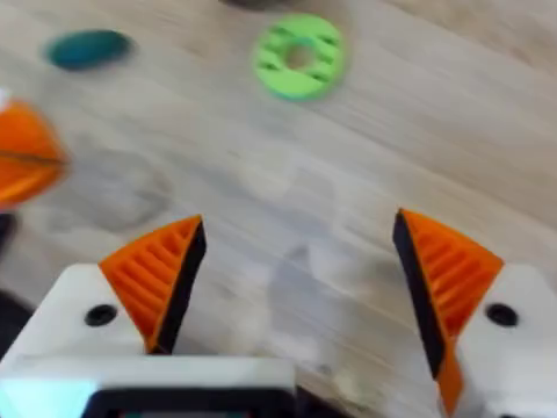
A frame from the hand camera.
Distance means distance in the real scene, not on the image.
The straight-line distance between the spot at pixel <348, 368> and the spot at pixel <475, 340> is 13.0 inches.
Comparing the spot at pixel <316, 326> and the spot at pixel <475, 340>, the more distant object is the spot at pixel <316, 326>.
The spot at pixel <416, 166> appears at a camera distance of 16.3 inches.
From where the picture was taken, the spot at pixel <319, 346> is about 16.2 inches away.
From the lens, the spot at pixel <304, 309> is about 16.4 inches away.
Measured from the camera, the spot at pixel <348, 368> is 16.0 inches away.
